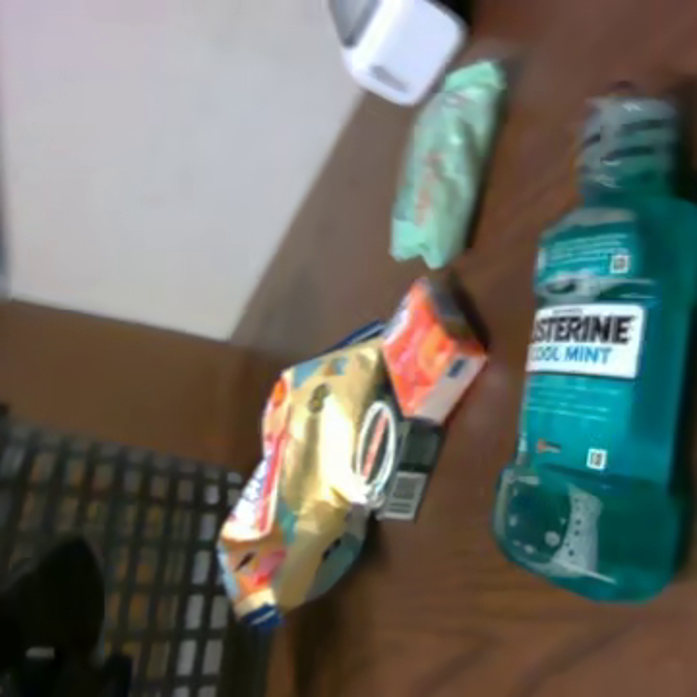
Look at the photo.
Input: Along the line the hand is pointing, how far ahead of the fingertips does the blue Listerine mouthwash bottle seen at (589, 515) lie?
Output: 8.7 cm
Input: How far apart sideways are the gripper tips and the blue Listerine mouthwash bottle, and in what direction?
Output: 5.7 cm to the right
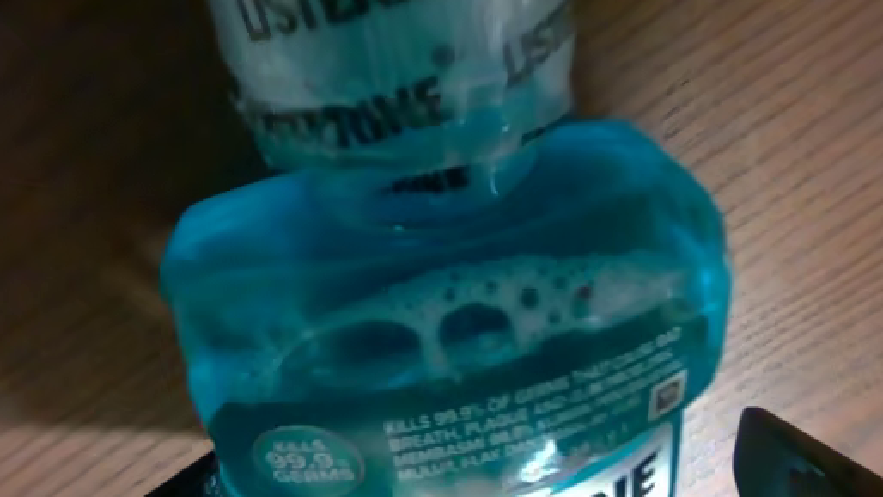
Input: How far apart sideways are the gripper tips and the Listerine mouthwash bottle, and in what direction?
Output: 0.4 cm to the left
